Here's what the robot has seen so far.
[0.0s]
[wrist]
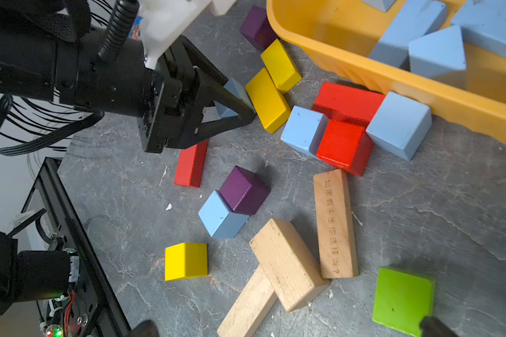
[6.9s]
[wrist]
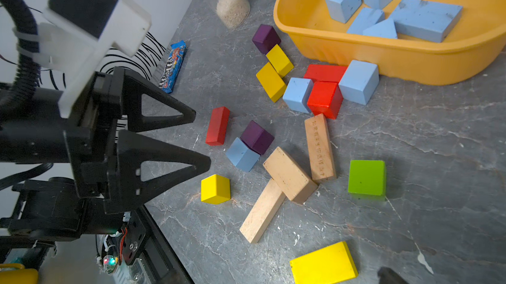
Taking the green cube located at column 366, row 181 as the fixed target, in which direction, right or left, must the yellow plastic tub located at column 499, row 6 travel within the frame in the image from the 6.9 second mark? left
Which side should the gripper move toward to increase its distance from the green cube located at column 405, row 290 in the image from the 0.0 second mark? left
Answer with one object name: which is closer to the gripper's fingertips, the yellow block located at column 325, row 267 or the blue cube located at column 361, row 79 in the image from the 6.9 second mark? yellow block
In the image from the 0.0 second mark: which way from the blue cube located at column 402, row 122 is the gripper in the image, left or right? left
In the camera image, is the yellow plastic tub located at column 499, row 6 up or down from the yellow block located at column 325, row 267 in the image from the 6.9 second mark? up
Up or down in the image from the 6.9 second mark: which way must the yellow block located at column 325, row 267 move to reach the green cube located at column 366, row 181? up
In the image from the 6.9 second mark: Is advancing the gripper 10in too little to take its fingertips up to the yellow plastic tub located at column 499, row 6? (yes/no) No
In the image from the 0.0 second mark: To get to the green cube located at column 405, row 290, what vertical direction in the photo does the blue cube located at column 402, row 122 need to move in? down
